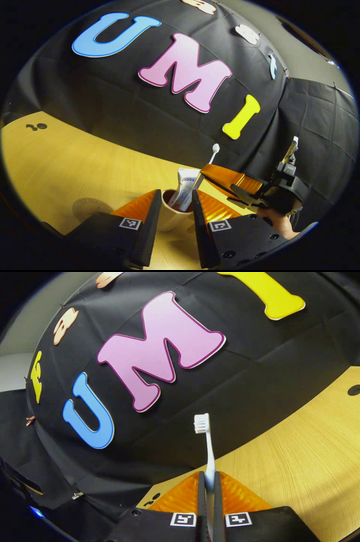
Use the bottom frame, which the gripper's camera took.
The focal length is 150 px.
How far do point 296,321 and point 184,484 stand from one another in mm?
494

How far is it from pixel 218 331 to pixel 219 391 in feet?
0.617

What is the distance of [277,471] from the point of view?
244 mm

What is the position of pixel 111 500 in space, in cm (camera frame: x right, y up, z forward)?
(-47.1, -65.3, 69.9)

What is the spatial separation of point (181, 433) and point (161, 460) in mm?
193

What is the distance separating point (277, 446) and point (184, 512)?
13.62 inches

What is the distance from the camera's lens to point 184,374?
1.342ft

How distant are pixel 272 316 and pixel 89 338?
0.652 metres

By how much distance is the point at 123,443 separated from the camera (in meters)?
0.573

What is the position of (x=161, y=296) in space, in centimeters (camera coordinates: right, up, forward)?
(-8.4, 39.7, 35.7)

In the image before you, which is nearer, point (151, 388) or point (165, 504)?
point (165, 504)

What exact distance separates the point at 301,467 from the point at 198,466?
41.4 cm

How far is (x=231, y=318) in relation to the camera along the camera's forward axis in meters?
0.323

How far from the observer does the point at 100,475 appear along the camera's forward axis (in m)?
0.706

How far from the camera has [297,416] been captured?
340 millimetres

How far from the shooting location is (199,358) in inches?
15.01

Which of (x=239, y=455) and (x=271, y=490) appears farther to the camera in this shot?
(x=239, y=455)

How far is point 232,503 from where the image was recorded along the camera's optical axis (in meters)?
0.079

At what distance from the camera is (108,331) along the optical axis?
44.3 centimetres

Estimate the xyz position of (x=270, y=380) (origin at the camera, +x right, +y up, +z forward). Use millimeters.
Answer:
(243, 85, 349)

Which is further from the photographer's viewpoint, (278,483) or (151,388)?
(151,388)

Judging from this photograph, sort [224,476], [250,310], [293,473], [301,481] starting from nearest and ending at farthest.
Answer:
1. [224,476]
2. [301,481]
3. [293,473]
4. [250,310]

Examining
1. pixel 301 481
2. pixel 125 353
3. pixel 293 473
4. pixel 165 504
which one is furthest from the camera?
pixel 125 353
